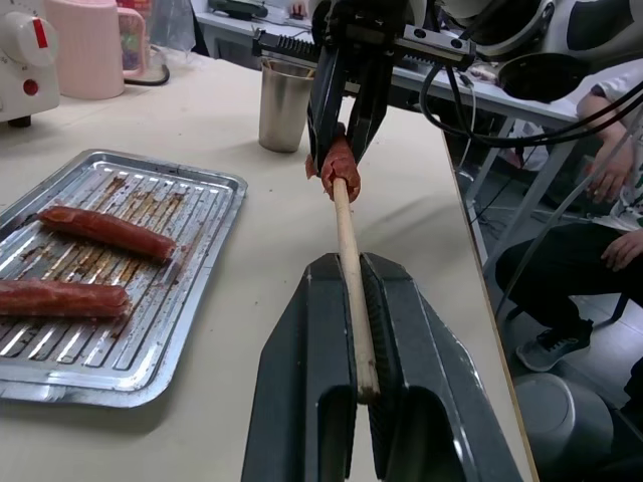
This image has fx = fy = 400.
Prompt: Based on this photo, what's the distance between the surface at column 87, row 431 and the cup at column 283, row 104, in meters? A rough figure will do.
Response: 0.35

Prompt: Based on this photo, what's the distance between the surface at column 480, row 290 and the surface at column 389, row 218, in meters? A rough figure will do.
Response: 0.11

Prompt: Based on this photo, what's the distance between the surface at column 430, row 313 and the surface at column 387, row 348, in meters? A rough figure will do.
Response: 0.01

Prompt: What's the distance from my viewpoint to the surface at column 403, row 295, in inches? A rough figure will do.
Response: 3

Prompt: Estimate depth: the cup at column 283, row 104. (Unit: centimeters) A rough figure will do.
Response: 43

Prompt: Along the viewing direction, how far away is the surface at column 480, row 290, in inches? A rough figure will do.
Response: 12

